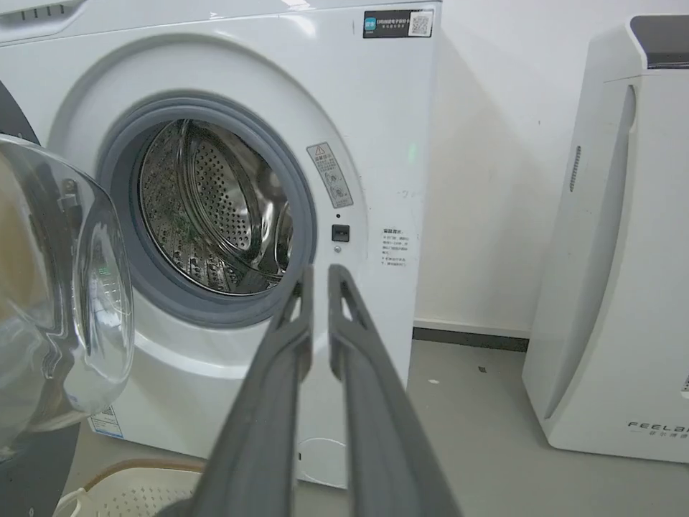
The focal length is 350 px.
Question: Which is nearer to us in this shot, the drum near (x=215, y=208) or point (x=374, y=80)?
Answer: point (x=374, y=80)

Question: Determine whether point (x=87, y=58) or point (x=538, y=443) is closer to the camera.
Answer: point (x=87, y=58)

Question: What's the depth of point (x=334, y=108) in this frame? [meters] Number only.
Answer: 0.385

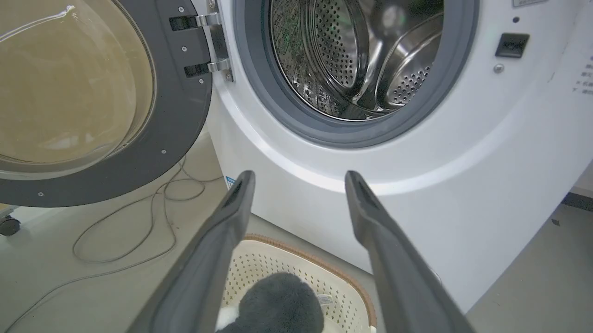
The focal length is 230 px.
Question: Which is nearer to us in this shot, point (x=241, y=120) or the white front-loading washing machine near (x=417, y=162)?
Answer: white front-loading washing machine near (x=417, y=162)

Question: Determine whether point (x=449, y=255) or the door near (x=180, y=116) is closer to the camera.
Answer: point (x=449, y=255)

Question: What's the depth of point (x=151, y=52) in this frame? [meters] Number only.
Answer: 0.348

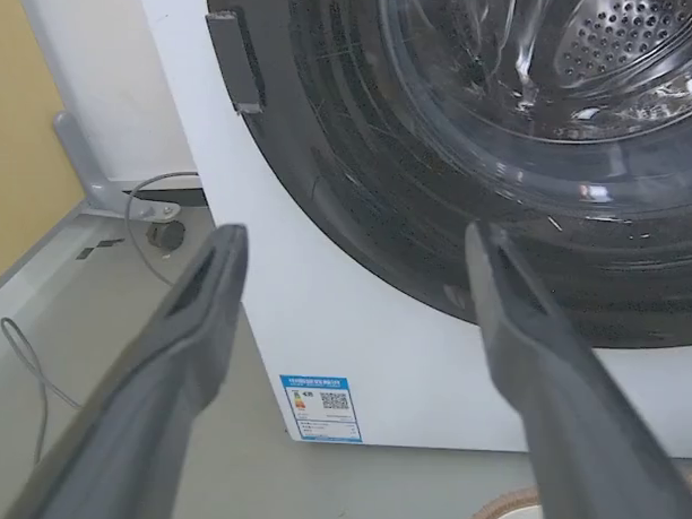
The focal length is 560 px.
Question: Which is nearer to us in this shot, point (x=639, y=292) or point (x=279, y=468)?
Answer: point (x=639, y=292)

Question: Determine whether point (x=319, y=303) or point (x=127, y=259) is closer to the camera.
Answer: point (x=319, y=303)

Question: What's the depth of point (x=662, y=359) in this frame? [meters] Number only.
Answer: 0.457

